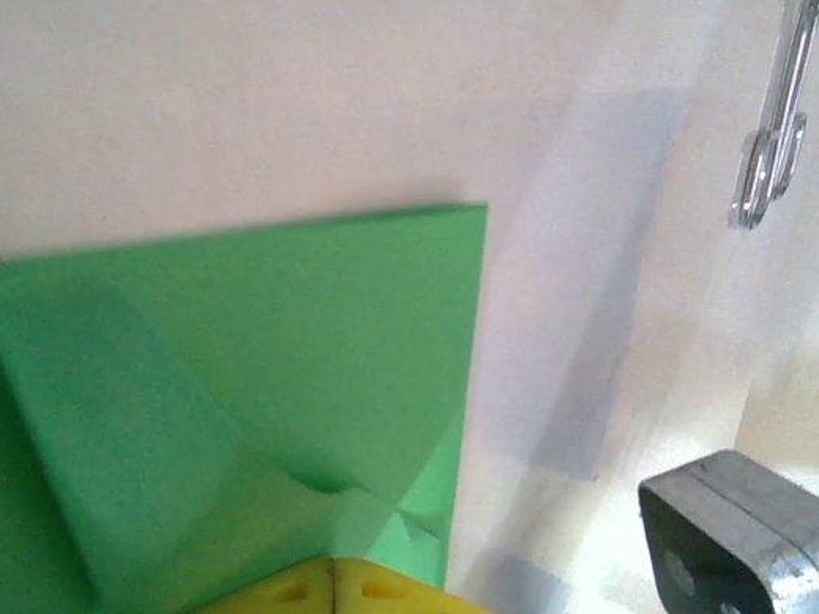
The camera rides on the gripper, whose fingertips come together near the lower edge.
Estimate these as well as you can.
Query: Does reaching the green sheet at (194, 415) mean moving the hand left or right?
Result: Left, I think.
